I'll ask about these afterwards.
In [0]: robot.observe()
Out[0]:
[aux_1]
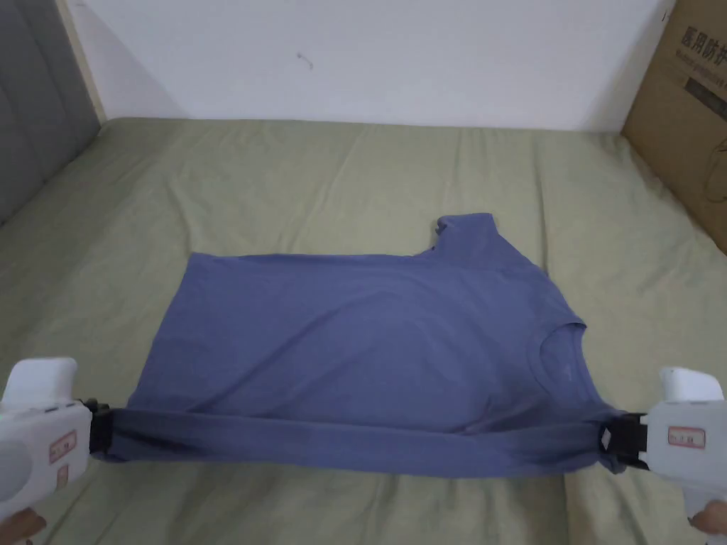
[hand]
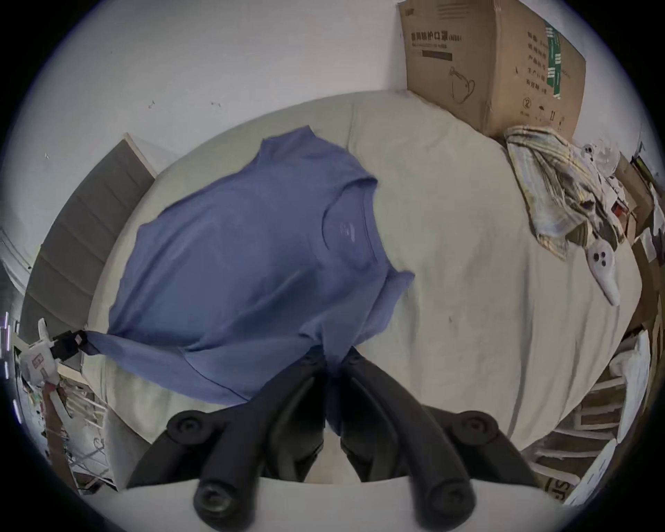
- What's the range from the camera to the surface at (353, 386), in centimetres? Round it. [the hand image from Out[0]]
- 7 cm
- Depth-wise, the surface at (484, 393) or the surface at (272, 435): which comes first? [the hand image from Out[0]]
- the surface at (272, 435)
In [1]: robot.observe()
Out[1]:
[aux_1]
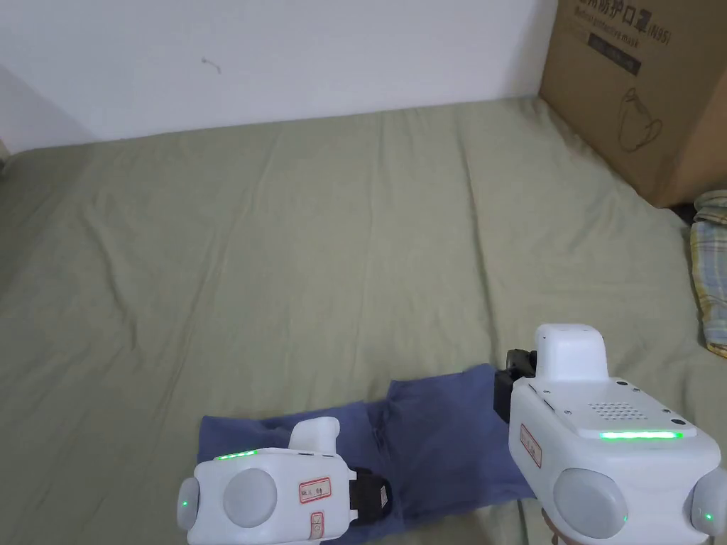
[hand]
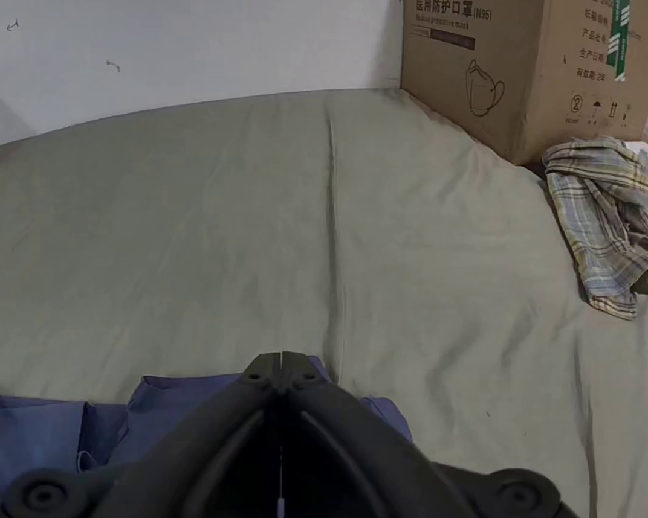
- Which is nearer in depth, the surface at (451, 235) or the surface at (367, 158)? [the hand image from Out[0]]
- the surface at (451, 235)
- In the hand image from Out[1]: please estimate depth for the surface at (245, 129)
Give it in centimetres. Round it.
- 72 cm
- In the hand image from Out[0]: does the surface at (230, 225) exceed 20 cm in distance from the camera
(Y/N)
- Y
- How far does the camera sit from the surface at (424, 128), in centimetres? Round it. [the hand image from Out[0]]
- 38 cm
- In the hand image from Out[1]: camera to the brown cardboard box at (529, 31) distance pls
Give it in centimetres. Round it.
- 47 cm
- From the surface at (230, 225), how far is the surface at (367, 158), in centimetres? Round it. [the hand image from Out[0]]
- 27 cm
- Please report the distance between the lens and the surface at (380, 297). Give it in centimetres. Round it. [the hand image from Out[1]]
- 35 cm
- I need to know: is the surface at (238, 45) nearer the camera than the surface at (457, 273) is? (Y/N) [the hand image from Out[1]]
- N
